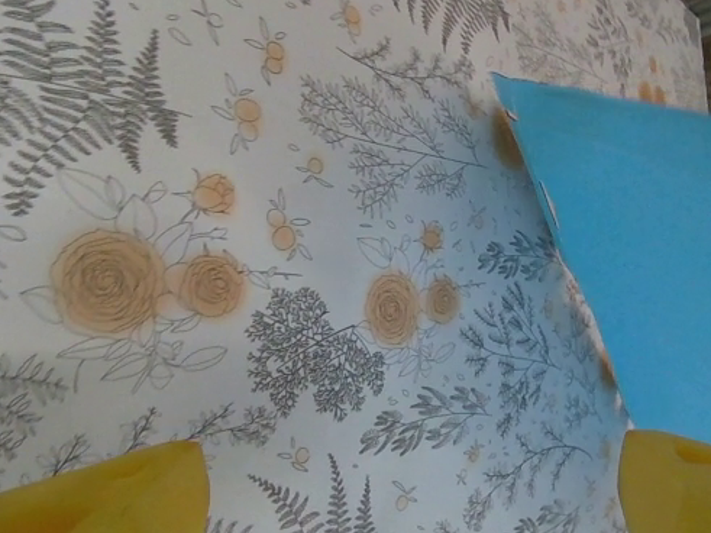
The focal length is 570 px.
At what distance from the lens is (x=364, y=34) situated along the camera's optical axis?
317 millimetres

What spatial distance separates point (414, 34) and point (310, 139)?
0.381 feet

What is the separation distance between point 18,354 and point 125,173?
0.249 feet

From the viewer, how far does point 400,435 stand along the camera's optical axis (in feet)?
1.01

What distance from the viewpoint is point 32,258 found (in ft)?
0.67

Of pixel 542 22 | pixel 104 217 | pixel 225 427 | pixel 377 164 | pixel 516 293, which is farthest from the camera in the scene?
pixel 542 22

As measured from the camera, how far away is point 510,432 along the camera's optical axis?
37.3 cm

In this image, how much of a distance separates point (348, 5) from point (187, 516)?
288 mm

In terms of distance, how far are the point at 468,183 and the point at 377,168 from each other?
81 millimetres

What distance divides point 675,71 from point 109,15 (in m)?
0.66

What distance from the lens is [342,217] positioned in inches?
11.63

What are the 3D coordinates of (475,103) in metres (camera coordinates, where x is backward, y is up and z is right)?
(-0.380, 0.112, 0.083)

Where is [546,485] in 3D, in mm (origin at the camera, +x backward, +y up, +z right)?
(-394, -156, 136)

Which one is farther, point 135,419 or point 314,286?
point 314,286

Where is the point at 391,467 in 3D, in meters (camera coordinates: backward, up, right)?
(-0.302, -0.107, 0.020)

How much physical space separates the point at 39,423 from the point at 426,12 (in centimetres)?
30.6

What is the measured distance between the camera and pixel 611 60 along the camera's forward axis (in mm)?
532

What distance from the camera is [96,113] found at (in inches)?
8.73

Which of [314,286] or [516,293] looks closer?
[314,286]

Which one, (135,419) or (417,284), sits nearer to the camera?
(135,419)

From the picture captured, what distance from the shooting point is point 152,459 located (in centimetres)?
8.6

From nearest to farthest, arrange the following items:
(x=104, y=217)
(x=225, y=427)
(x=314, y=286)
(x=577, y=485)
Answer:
(x=104, y=217), (x=225, y=427), (x=314, y=286), (x=577, y=485)

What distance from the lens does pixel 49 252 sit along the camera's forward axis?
0.682ft
